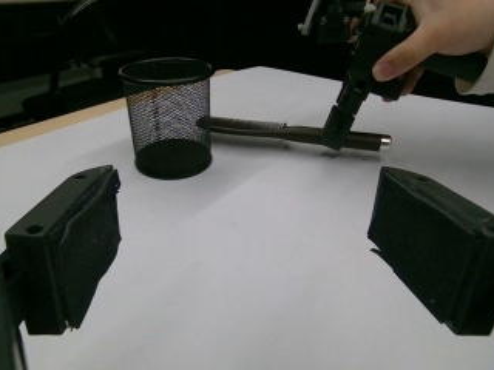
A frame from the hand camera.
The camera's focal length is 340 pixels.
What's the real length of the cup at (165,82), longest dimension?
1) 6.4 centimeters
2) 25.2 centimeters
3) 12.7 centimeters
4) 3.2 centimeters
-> 3
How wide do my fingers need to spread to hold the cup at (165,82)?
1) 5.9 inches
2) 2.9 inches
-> 2
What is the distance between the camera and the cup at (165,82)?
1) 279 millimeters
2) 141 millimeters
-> 1
